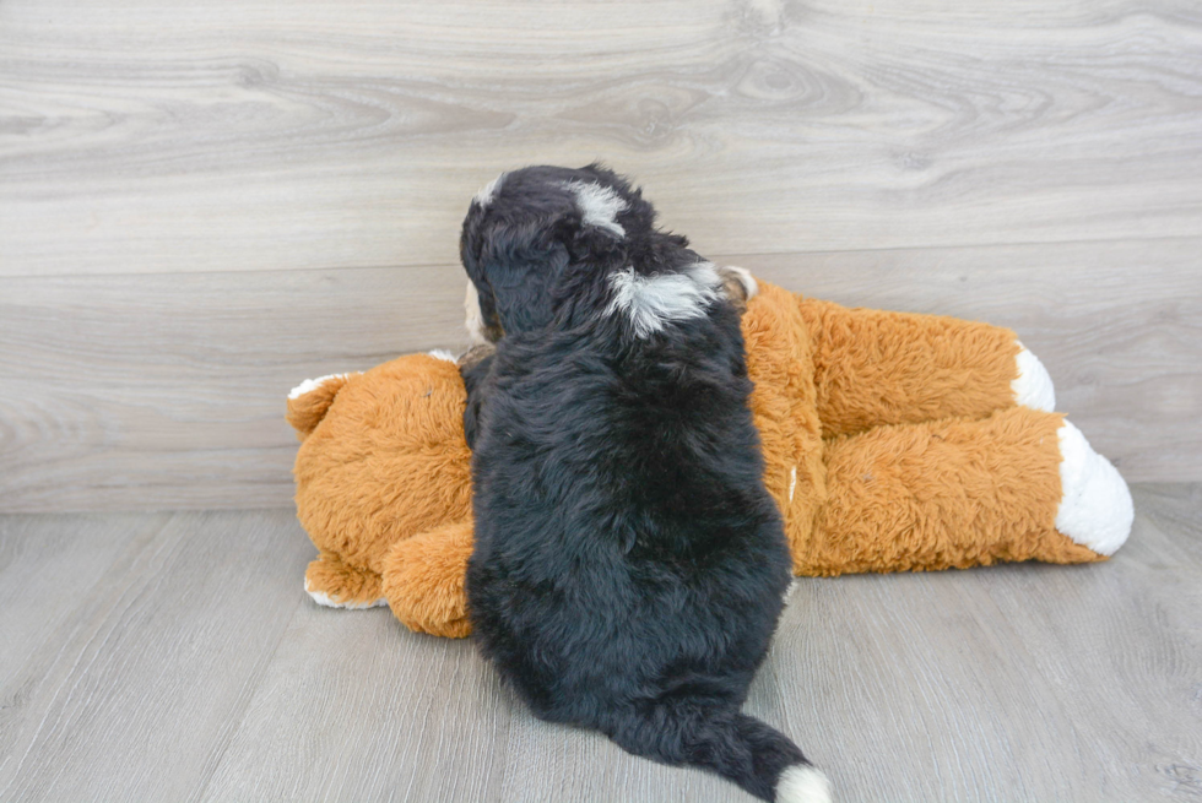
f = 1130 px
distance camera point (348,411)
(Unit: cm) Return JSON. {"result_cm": 64.6}
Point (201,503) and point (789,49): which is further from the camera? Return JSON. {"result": "point (201,503)"}
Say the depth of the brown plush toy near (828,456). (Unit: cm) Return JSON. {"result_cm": 65.5}
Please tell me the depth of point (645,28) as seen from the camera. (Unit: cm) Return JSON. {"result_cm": 65.2}
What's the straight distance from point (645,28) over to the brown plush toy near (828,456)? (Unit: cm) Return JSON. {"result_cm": 27.0}
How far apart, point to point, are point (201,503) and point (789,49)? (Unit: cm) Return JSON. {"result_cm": 48.4}
